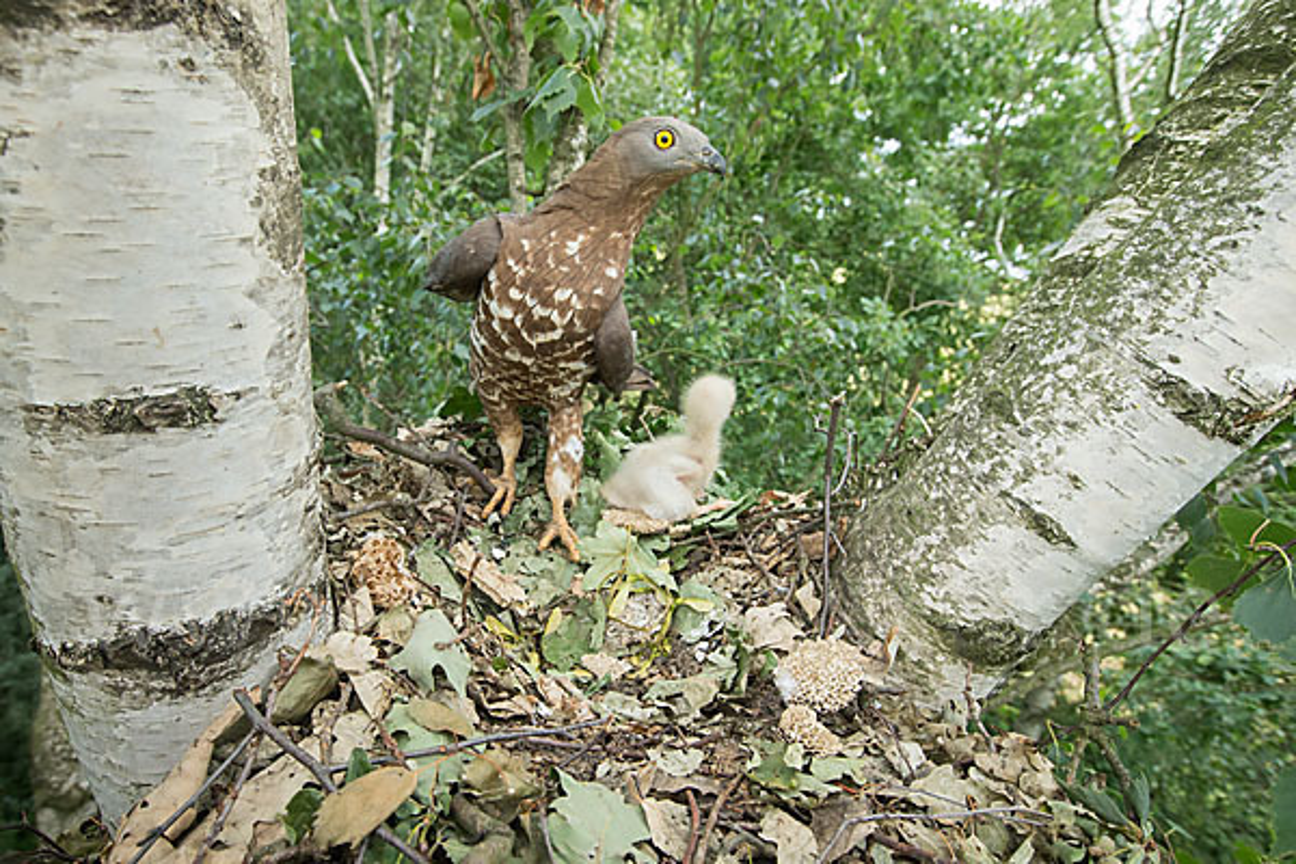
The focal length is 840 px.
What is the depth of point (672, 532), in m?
0.84
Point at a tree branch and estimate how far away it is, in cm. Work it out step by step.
Location: (394, 443)
Edge pixels: (316, 402), (493, 487)
Size in pixels = sqrt((493 - 316)**2 + (487 - 402)**2) = 196 px
True size ~ 18.4 cm
Depth = focal length * true size / size in pixels = 840 * 18.4 / 196 = 78.9 cm
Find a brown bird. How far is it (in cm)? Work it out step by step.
Location: (562, 299)
Edge pixels: (484, 510), (644, 117)
Size in pixels = sqrt((644 - 484)**2 + (510 - 117)**2) = 424 px
True size ~ 42.7 cm
Depth = focal length * true size / size in pixels = 840 * 42.7 / 424 = 84.6 cm
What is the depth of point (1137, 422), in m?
0.58
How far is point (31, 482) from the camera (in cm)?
49.0
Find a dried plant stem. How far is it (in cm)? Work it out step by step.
Location: (828, 510)
Edge pixels: (821, 638), (834, 396)
Size in pixels = sqrt((834 - 821)**2 + (638 - 396)**2) = 242 px
True size ~ 21.8 cm
Depth = focal length * true size / size in pixels = 840 * 21.8 / 242 = 75.7 cm
